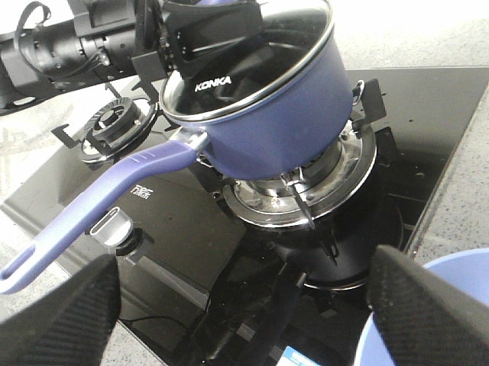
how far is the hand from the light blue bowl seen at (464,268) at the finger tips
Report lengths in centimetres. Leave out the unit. 15.5
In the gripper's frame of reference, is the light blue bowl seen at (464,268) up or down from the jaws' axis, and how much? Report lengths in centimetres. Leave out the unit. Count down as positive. 5.3
